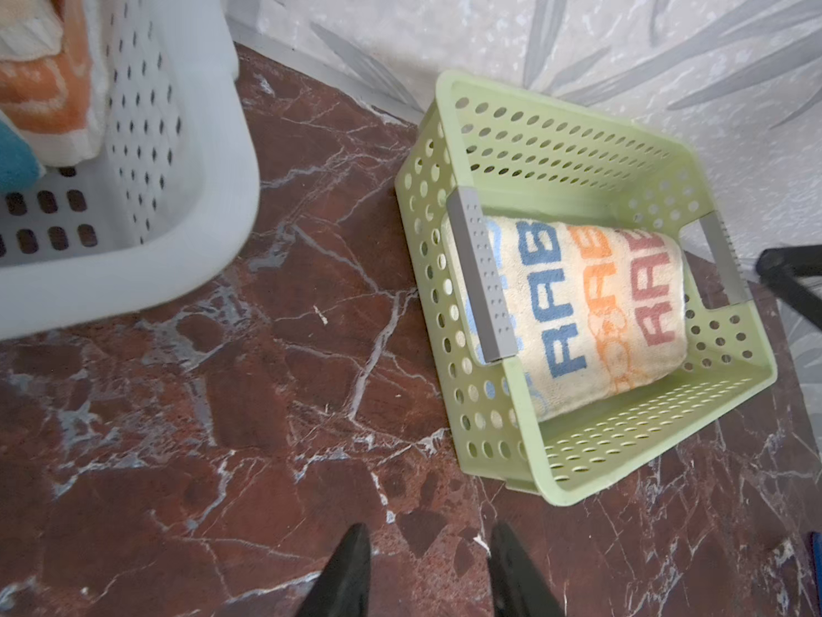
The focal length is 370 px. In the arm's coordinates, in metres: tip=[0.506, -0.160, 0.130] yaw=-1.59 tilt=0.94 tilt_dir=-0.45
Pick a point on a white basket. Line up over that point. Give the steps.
White basket: pixel (53, 271)
Spot straight below the gripper: (313, 516)
Offset right in the picture: about -0.086 m
Offset up in the picture: about 0.053 m
Picture right, in the arm's axes = (cos(yaw), sin(yaw)) = (cos(-1.59), sin(-1.59)) = (-0.019, -1.000)
Picture up, in the arm's axes = (-sin(yaw), cos(yaw)) = (1.000, -0.019)
Move = offset right * picture right + offset up * picture up = -0.086 * (-0.019, -1.000) + 0.053 * (1.000, -0.019) = (0.055, 0.085) m
Goal = tip + move = (0.506, -0.160) + (0.055, 0.085) = (0.561, -0.075) m
Length of the move = sqrt(0.055^2 + 0.085^2) = 0.101 m
Lined up before moving (within 0.02 m)? 0.101 >= 0.02, so no
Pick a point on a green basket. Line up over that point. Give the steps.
Green basket: pixel (560, 162)
Spot straight below the gripper: (313, 516)
Offset right in the picture: about 0.161 m
Offset up in the picture: about 0.240 m
Picture right, in the arm's axes = (cos(yaw), sin(yaw)) = (cos(-1.59), sin(-1.59)) = (-0.019, -1.000)
Picture up, in the arm's axes = (-sin(yaw), cos(yaw)) = (1.000, -0.019)
Move = offset right * picture right + offset up * picture up = 0.161 * (-0.019, -1.000) + 0.240 * (1.000, -0.019) = (0.237, -0.166) m
Goal = tip + move = (0.506, -0.160) + (0.237, -0.166) = (0.743, -0.326) m
Length of the move = sqrt(0.237^2 + (-0.166)^2) = 0.289 m
Lined up before moving (within 0.02 m)? 0.289 >= 0.02, so no
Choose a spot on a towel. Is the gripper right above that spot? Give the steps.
Towel: pixel (594, 283)
Spot straight below the gripper: (313, 516)
Offset right in the picture: about 0.207 m
Offset up in the picture: about 0.158 m
Picture right, in the arm's axes = (cos(yaw), sin(yaw)) = (cos(-1.59), sin(-1.59)) = (-0.019, -1.000)
Picture up, in the arm's axes = (-sin(yaw), cos(yaw)) = (1.000, -0.019)
Move = offset right * picture right + offset up * picture up = 0.207 * (-0.019, -1.000) + 0.158 * (1.000, -0.019) = (0.154, -0.210) m
Goal = tip + move = (0.506, -0.160) + (0.154, -0.210) = (0.660, -0.370) m
Length of the move = sqrt(0.154^2 + (-0.210)^2) = 0.260 m
Lined up (within 0.02 m)? 0.260 >= 0.02, so no
